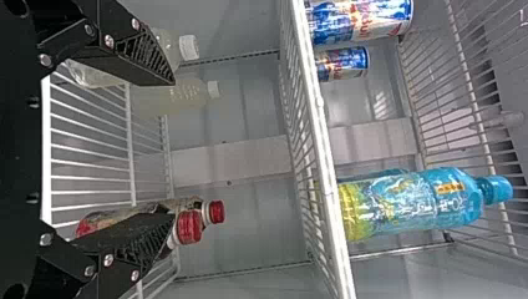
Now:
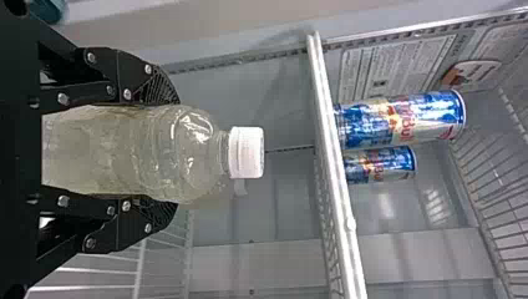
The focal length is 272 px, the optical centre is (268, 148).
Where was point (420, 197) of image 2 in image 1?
[369, 97]
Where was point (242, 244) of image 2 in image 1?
[216, 145]
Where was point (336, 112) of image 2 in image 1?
[307, 10]
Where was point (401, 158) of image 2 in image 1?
[357, 58]
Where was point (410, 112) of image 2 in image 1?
[369, 10]
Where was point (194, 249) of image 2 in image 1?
[173, 153]
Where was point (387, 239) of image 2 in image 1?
[341, 131]
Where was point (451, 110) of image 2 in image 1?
[402, 8]
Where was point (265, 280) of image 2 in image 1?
[240, 172]
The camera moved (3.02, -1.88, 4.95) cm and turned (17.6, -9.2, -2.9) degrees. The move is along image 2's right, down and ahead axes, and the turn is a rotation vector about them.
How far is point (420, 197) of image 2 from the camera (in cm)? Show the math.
Same point in image 1: (369, 97)
Lens distortion: small
Without the rotation = (369, 97) rotated by (-17.6, 9.2, 2.9) degrees = (422, 188)
Parallax in y = 188 - 197 = -9 px, too small to triangulate
Depth ≈ 54.9 cm
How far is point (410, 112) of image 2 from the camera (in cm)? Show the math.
Same point in image 1: (369, 10)
Lens distortion: small
Without the rotation = (369, 10) rotated by (-17.6, 9.2, 2.9) degrees = (414, 103)
Parallax in y = 103 - 112 = -9 px, too small to triangulate
Depth ≈ 27.1 cm
